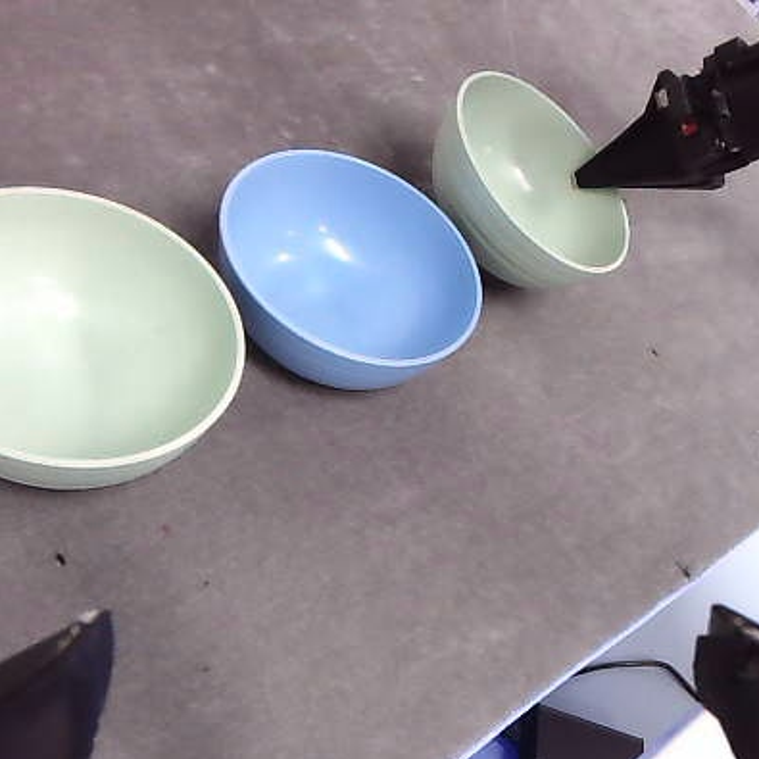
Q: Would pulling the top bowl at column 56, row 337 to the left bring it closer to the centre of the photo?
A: no
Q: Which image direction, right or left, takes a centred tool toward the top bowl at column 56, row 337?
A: left
